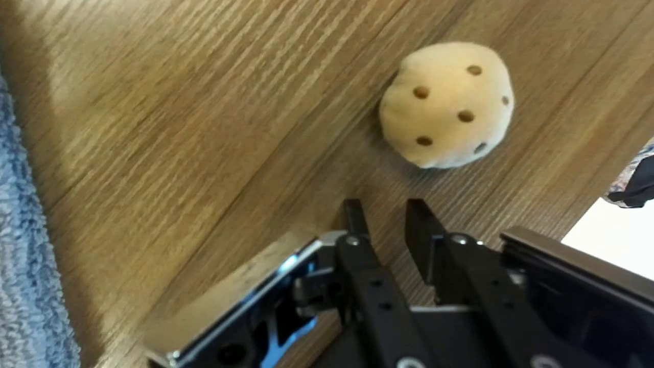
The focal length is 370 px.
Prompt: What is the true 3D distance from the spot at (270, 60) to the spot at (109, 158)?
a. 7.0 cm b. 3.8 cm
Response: a. 7.0 cm

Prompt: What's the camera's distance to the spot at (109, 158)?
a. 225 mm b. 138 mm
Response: b. 138 mm

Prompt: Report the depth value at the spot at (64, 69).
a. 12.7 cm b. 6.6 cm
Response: a. 12.7 cm

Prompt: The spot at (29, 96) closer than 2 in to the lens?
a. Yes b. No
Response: b. No

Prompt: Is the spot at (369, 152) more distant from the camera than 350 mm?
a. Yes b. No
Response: b. No

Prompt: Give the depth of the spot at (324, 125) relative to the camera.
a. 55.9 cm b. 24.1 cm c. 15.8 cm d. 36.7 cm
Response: c. 15.8 cm

